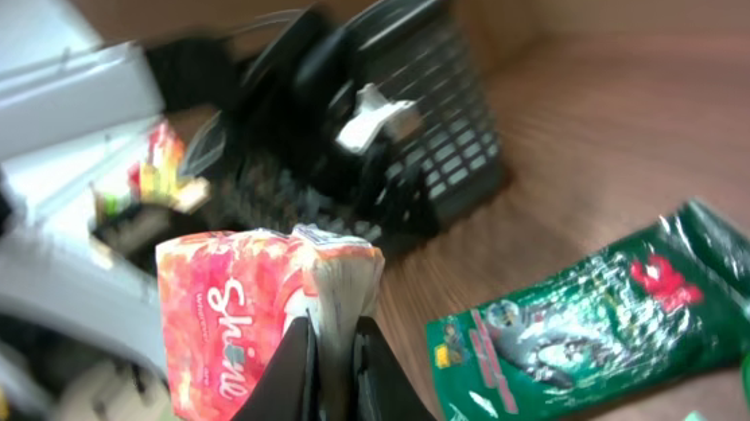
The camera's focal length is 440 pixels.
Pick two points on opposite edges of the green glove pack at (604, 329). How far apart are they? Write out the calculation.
Real size ≈ 12.2 cm
Endpoints: (575, 265), (633, 390)
Size in the image = √((633 - 575)² + (390 - 265)²) = 138 px
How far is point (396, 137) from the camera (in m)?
0.422
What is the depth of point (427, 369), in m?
0.451
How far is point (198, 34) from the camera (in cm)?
31.6
